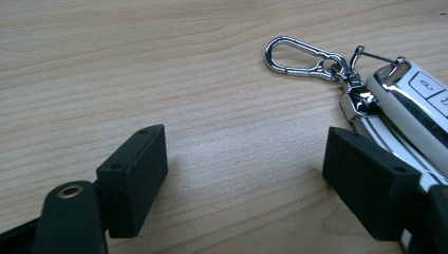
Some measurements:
Give me the depth of the silver carabiner. Give it in meters.
Depth: 0.131 m.
